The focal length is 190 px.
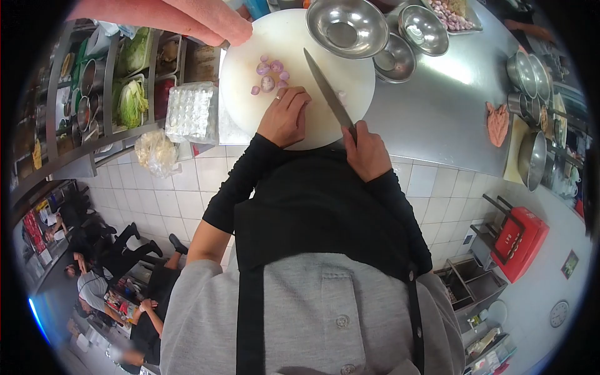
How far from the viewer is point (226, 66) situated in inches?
14.25

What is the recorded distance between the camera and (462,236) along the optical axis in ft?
6.012

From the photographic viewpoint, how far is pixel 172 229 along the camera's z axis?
1733 mm

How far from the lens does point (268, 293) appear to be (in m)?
0.173

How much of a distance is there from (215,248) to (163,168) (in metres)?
0.907

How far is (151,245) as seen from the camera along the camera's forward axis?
1903 mm

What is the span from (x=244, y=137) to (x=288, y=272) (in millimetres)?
448

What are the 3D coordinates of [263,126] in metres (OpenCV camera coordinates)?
(-0.084, -0.133, 0.366)

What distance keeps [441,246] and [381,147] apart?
7.632 feet

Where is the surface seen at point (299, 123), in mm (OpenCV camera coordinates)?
(-12, -145, 386)

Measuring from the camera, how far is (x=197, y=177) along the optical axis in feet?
4.909

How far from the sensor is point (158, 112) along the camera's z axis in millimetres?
957

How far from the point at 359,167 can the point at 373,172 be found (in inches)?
1.14

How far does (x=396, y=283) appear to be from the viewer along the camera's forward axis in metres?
0.186

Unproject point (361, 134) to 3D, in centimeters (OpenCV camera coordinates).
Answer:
(10.5, -10.7, 33.7)

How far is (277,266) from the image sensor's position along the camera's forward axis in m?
0.201

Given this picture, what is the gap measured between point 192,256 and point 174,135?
35.83 inches
